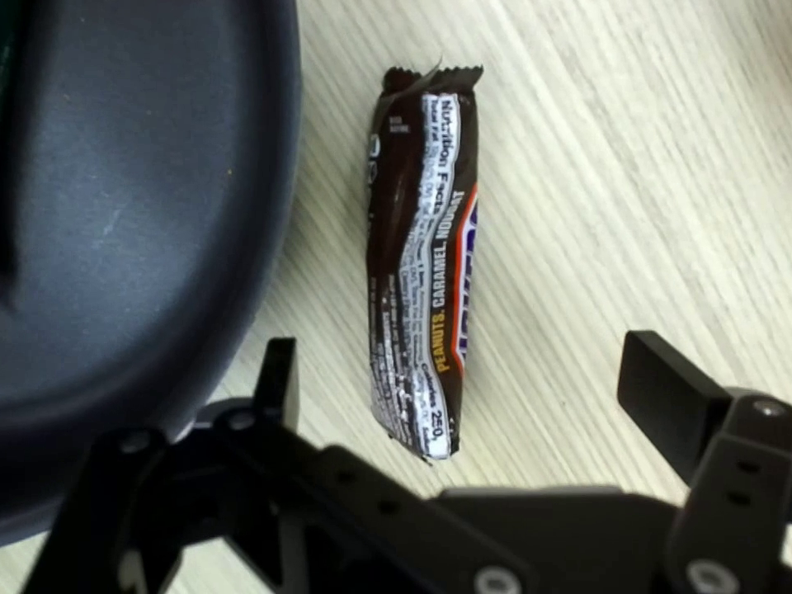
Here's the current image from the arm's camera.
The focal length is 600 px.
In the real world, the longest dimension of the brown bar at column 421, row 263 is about 0.117 m.
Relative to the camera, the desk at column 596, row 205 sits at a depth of 0.199 m.
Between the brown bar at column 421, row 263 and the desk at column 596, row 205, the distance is 0.064 m.
